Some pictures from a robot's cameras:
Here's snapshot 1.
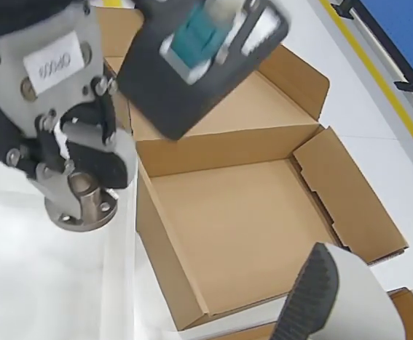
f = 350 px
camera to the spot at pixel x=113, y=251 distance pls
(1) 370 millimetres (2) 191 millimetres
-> (1)
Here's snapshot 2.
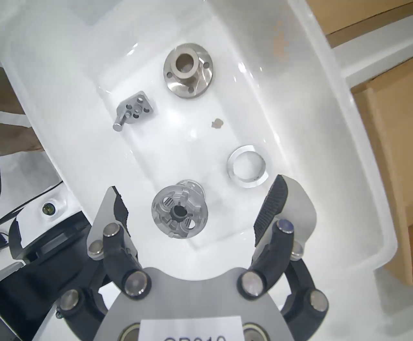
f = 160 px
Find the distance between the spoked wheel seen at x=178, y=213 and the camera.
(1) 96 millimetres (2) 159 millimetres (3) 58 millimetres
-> (2)
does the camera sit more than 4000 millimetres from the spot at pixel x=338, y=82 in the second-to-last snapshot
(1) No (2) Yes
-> (1)
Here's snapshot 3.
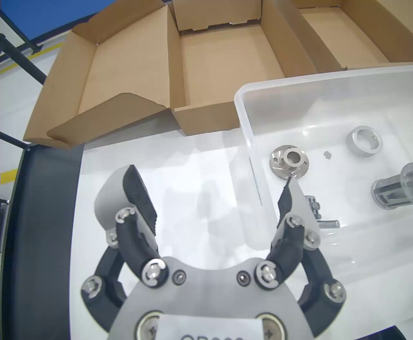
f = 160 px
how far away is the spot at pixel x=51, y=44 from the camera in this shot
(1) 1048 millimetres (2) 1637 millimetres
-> (1)
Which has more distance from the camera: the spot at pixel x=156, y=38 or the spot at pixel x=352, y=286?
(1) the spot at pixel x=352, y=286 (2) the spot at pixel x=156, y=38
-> (2)
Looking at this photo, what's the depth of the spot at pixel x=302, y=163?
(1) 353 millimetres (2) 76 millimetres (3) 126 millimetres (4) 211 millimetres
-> (4)
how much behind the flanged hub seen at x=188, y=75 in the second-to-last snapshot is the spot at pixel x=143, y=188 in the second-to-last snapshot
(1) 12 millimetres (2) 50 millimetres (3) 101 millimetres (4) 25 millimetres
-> (2)
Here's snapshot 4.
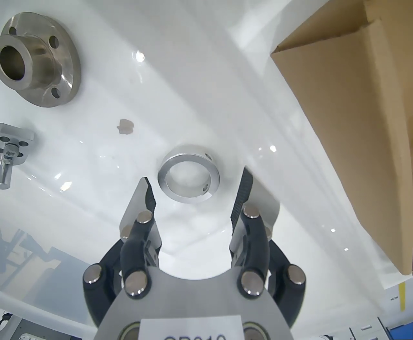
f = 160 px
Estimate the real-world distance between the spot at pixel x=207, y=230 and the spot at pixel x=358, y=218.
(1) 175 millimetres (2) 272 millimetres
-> (1)
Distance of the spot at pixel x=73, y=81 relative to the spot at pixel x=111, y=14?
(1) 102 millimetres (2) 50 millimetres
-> (2)
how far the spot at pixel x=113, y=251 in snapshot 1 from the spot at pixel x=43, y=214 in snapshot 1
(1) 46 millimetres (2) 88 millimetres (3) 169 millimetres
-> (2)
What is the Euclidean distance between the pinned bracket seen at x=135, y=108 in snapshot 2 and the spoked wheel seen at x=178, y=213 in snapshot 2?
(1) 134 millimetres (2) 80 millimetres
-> (1)
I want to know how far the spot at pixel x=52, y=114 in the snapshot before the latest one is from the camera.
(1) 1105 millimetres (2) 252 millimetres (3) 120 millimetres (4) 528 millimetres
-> (2)
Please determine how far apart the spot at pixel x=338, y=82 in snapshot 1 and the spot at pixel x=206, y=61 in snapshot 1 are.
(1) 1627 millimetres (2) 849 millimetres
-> (1)
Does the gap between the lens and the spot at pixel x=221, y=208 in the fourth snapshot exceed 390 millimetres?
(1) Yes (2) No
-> (2)
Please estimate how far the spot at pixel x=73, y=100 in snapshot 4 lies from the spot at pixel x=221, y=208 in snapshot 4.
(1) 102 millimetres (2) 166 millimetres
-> (2)
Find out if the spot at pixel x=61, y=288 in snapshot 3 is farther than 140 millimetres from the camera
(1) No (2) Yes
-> (2)
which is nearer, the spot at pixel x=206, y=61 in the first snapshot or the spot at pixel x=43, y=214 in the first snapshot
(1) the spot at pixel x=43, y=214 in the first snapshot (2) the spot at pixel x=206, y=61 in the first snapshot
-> (2)
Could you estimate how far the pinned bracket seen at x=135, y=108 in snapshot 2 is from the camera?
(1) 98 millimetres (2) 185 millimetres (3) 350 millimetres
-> (2)
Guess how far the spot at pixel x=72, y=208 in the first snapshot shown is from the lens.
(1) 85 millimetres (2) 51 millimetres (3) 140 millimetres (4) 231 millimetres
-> (4)
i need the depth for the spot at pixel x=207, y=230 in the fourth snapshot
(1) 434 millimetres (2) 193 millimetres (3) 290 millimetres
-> (2)
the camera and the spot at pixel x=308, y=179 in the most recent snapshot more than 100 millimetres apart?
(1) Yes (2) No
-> (1)
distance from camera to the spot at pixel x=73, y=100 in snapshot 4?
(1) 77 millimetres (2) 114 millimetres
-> (2)
